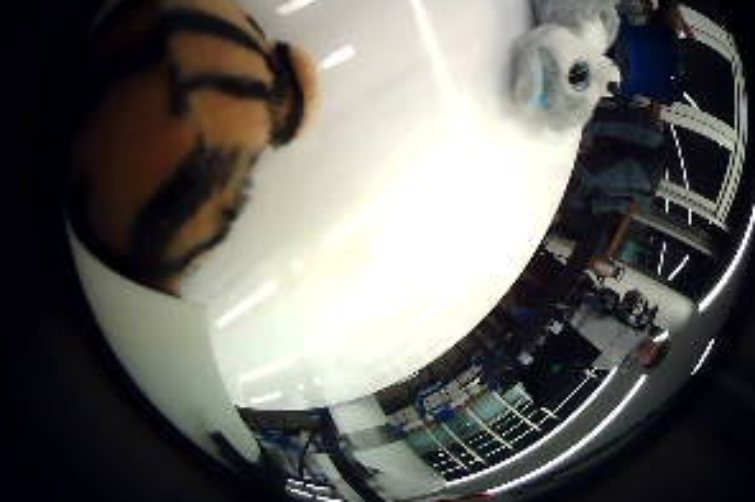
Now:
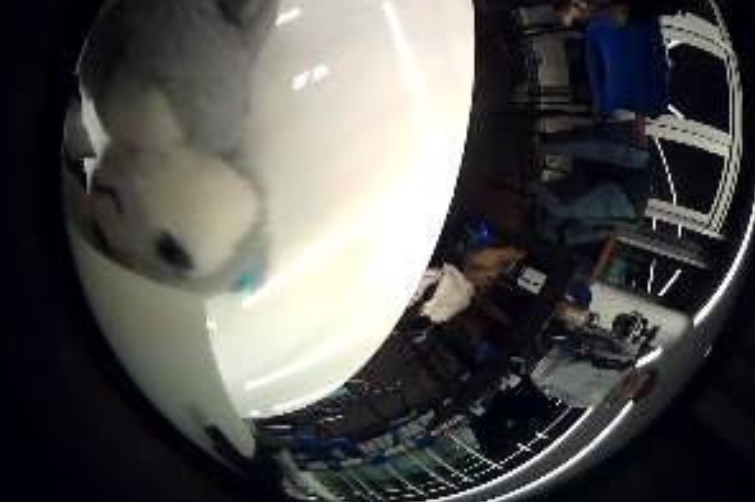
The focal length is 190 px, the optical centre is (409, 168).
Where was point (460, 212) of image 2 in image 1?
hidden
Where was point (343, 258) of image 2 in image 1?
[560, 152]
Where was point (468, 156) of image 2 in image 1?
hidden
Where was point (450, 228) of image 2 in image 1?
hidden
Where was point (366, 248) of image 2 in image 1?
[564, 149]
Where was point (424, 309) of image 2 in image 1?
hidden
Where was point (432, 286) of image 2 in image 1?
hidden
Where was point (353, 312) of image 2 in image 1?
[552, 189]
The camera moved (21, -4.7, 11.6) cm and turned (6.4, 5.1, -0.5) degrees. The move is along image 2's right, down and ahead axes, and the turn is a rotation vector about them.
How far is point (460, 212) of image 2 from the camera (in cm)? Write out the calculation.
Match in image 1: hidden, so can't triangulate
Depth by eye ≈ 132.5 cm
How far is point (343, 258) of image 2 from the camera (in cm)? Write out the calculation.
Match in image 1: (560, 152)
Lens distortion: too large to triangulate
Depth by eye ≈ 10.0 cm
